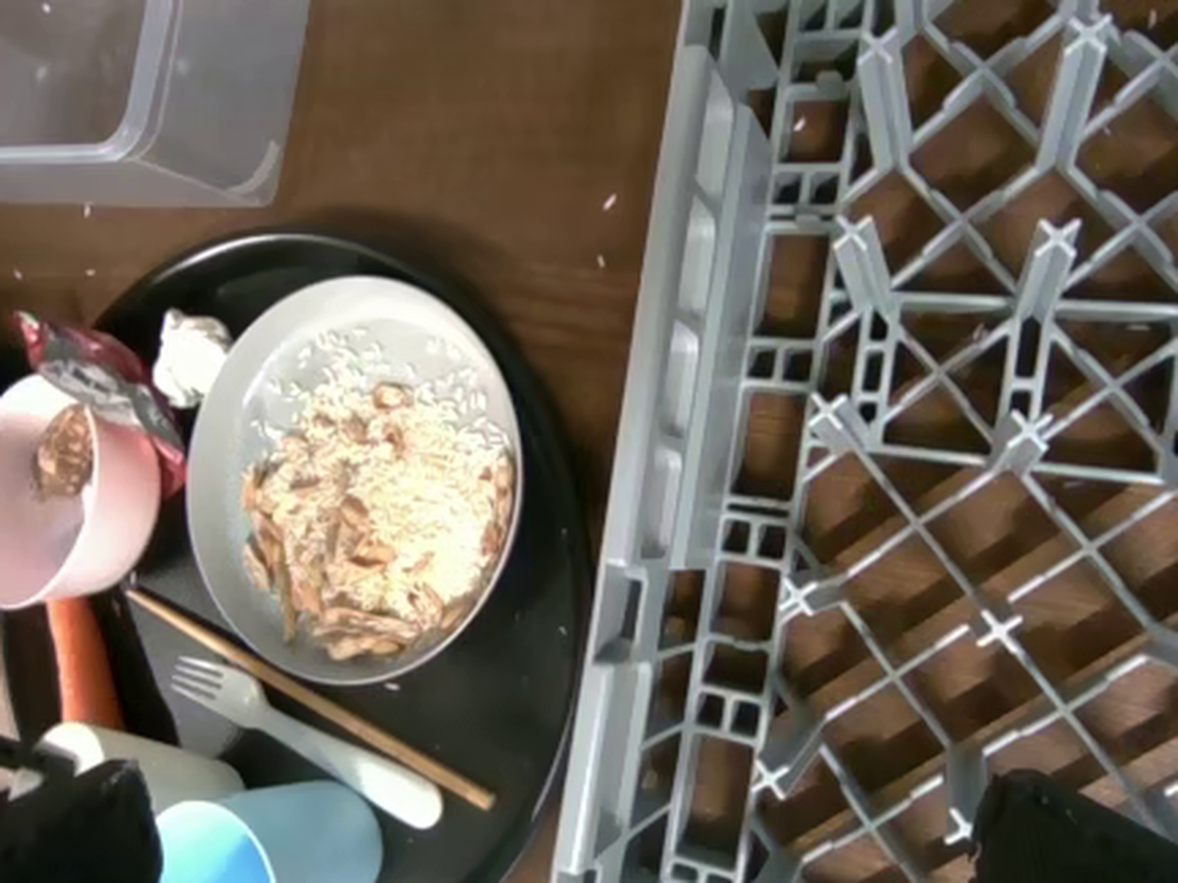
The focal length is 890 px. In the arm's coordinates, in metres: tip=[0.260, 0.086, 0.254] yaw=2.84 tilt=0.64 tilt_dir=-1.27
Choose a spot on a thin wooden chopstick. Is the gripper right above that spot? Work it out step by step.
Thin wooden chopstick: pixel (214, 641)
Spot straight below the gripper: (836, 638)
Gap right in the image ≈ -0.307 m
Gap up in the image ≈ -0.014 m
Image right, in the arm's axes = (cos(yaw), sin(yaw)) = (cos(2.84), sin(2.84)) = (-0.955, 0.297)
Image up, in the arm's axes = (-sin(yaw), cos(yaw)) = (-0.297, -0.955)
Move = gap right · image right + gap up · image up = -0.307 · (-0.955, 0.297) + (-0.014) · (-0.297, -0.955) = (0.297, -0.078) m
Goal = tip + move = (0.260, 0.086) + (0.297, -0.078) = (0.557, 0.008) m
Distance to move = √(0.297² + (-0.078)²) = 0.307 m
Lined up (within 0.02 m)? 0.307 ≥ 0.02, so no
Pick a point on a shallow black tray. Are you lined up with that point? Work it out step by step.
Shallow black tray: pixel (481, 707)
Spot straight below the gripper: (836, 638)
Gap right in the image ≈ -0.153 m
Gap up in the image ≈ -0.036 m
Image right, in the arm's axes = (cos(yaw), sin(yaw)) = (cos(2.84), sin(2.84)) = (-0.955, 0.297)
Image up, in the arm's axes = (-sin(yaw), cos(yaw)) = (-0.297, -0.955)
Move = gap right · image right + gap up · image up = -0.153 · (-0.955, 0.297) + (-0.036) · (-0.297, -0.955) = (0.157, -0.011) m
Goal = tip + move = (0.260, 0.086) + (0.157, -0.011) = (0.417, 0.075) m
Distance to move = √(0.157² + (-0.011)²) = 0.157 m
Lined up (within 0.02 m)? 0.157 ≥ 0.02, so no
